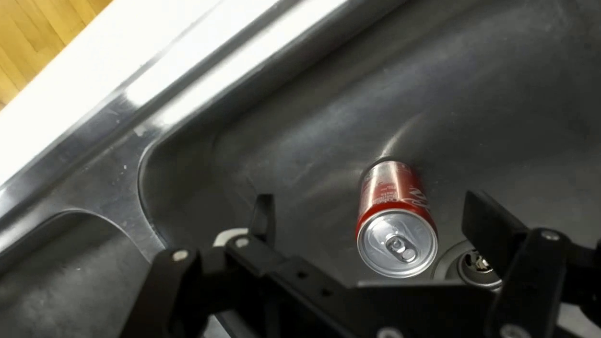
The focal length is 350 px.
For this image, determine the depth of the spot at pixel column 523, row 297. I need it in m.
Somewhere near 0.08 metres.
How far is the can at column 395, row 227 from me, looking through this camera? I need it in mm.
I'd say 235 millimetres.
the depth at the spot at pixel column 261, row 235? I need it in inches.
It's about 5 inches away.
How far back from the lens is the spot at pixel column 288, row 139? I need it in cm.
Depth: 34 centimetres.
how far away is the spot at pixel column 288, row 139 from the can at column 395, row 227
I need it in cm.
About 15 centimetres apart.
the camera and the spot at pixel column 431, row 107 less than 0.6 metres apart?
yes
